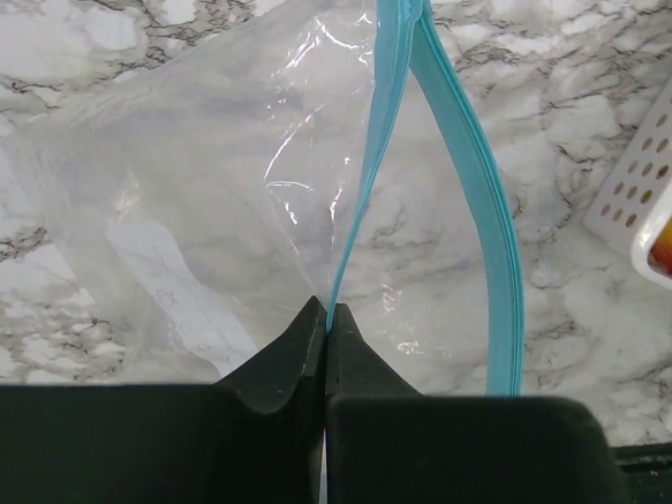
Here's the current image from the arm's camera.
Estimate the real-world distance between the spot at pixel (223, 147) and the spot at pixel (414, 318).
About 17.9cm

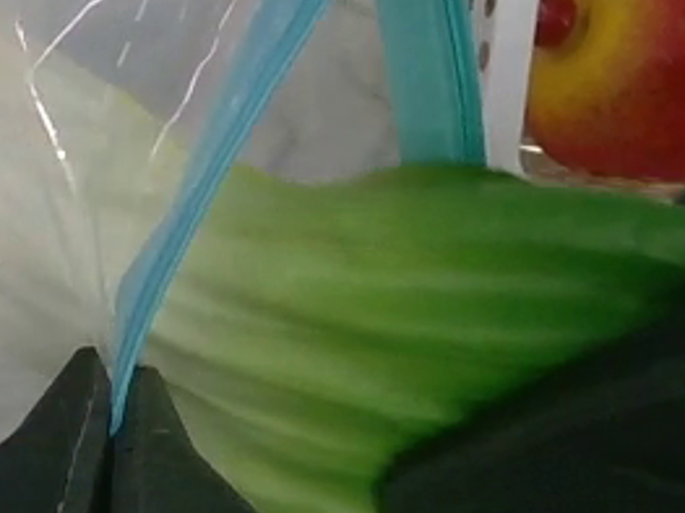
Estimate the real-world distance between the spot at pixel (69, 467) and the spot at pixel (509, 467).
About 7.7cm

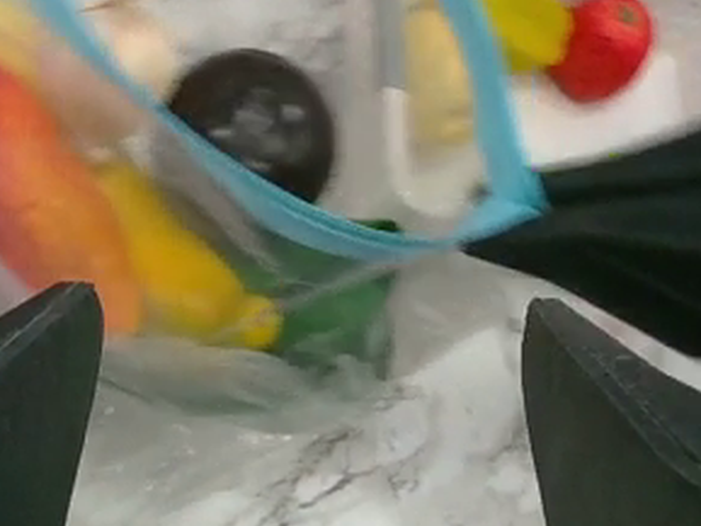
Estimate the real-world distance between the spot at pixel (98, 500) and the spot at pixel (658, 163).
About 29.5cm

